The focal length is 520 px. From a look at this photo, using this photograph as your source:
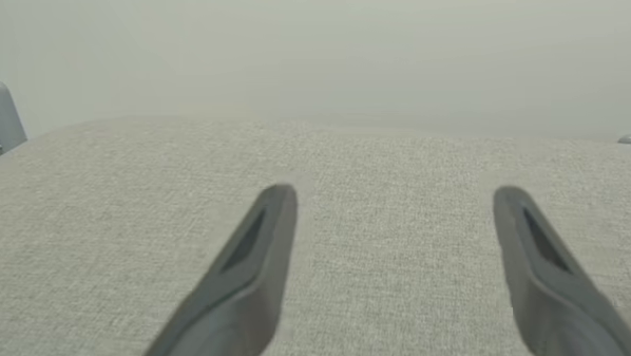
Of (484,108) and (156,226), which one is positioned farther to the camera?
(484,108)

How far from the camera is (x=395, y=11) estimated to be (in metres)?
0.66

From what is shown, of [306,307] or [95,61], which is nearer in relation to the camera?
[306,307]

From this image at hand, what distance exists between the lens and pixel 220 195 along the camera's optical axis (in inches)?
13.49

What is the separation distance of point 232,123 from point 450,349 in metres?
0.29

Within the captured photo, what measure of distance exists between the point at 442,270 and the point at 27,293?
20.4 centimetres

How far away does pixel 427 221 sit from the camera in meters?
0.30

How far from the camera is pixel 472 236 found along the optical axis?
0.28 meters

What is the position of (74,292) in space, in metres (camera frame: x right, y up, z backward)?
(-0.114, -0.055, -0.277)

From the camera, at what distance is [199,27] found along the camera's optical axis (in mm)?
754

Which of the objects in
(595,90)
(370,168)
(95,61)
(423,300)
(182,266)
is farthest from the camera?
(95,61)

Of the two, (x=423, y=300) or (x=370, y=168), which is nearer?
(x=423, y=300)

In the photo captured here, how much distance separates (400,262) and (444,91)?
0.47 meters

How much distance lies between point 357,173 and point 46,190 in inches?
7.96

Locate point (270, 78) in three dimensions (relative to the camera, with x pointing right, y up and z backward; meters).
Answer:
(-0.061, 0.143, -0.762)

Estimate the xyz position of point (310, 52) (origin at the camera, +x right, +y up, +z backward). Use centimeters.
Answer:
(-0.5, 17.4, -72.1)

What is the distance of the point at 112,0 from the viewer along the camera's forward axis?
2.544 feet

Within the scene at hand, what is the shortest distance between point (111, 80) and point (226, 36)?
0.22m

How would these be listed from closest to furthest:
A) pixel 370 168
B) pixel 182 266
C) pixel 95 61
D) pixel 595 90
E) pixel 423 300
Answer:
pixel 423 300, pixel 182 266, pixel 370 168, pixel 595 90, pixel 95 61

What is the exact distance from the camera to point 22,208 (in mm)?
357

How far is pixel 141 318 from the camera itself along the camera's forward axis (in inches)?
10.09

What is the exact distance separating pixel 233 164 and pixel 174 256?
0.10 meters

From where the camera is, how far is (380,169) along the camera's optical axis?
0.36 meters
